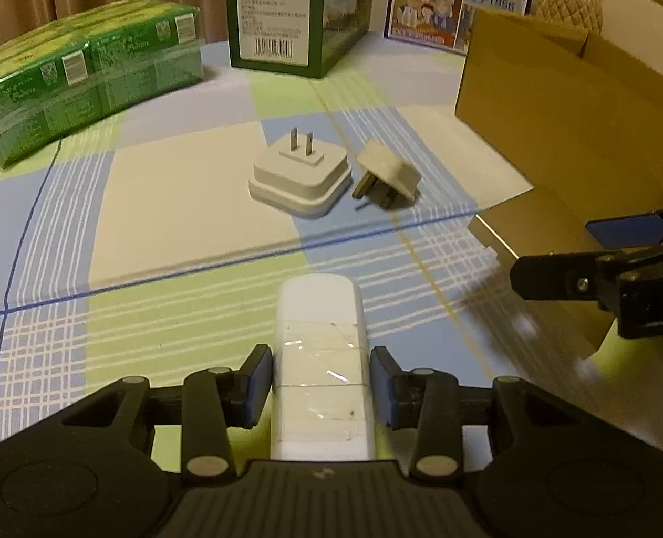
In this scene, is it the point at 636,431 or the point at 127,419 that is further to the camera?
the point at 636,431

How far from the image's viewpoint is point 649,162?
0.652ft

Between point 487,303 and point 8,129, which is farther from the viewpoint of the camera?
point 8,129

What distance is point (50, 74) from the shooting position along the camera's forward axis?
0.276 m

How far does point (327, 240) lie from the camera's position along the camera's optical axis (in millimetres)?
264

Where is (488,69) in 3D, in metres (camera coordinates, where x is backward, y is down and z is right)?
(-0.323, -0.192, 0.153)

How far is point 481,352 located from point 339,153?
17.2 cm

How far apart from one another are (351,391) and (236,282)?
0.121 meters

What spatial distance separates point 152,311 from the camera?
8.54 inches

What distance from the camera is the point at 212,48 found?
503mm

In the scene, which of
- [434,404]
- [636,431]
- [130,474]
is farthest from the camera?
[636,431]

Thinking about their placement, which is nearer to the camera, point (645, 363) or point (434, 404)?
point (434, 404)

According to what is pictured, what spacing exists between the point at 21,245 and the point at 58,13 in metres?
1.181

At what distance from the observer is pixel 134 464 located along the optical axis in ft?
0.185

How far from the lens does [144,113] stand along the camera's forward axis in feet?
1.201

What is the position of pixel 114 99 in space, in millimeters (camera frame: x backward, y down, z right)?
(-350, -183, -234)

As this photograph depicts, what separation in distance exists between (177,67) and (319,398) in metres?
0.405

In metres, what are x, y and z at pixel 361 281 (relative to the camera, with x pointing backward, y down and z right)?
(-0.243, 0.007, 0.019)

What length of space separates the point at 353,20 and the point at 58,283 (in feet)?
1.676

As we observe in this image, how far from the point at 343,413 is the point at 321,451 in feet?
0.055

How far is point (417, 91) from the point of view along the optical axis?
0.433m

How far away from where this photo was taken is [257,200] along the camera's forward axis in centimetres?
28.5

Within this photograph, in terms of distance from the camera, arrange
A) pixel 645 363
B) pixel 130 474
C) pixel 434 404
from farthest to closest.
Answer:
1. pixel 645 363
2. pixel 434 404
3. pixel 130 474
